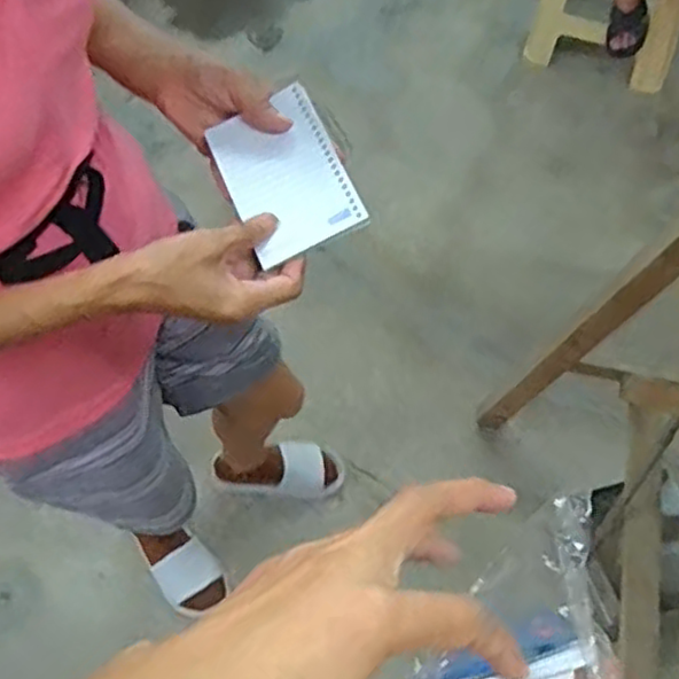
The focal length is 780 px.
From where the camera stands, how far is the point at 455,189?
208.2 centimetres

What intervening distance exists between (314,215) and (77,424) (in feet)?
1.061

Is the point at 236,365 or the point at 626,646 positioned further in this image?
the point at 626,646

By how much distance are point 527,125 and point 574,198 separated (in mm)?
231

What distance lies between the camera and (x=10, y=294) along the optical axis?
480 mm

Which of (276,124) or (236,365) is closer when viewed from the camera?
(276,124)

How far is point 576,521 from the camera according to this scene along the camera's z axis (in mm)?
1499

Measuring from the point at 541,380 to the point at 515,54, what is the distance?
1602 millimetres

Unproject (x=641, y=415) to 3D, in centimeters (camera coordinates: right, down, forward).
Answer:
(50.2, 12.5, 129.3)

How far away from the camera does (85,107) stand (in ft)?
1.949

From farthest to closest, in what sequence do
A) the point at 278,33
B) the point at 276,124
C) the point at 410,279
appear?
the point at 278,33, the point at 410,279, the point at 276,124

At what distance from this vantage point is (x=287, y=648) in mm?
258

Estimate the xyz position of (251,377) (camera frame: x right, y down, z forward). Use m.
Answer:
(-0.111, 0.048, 0.986)

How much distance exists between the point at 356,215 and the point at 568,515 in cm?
114.2

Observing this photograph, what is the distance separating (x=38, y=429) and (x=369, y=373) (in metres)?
1.126

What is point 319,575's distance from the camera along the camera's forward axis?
0.278m

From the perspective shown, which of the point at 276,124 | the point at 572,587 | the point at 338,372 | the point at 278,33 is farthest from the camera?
the point at 278,33

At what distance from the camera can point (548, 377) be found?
1.359m

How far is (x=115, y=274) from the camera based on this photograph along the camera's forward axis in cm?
47.9

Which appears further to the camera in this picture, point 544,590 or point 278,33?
point 278,33

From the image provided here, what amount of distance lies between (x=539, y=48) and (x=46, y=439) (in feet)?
6.780

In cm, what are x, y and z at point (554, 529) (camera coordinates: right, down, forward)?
(41.3, 36.2, 150.7)

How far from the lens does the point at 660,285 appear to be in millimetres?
1109
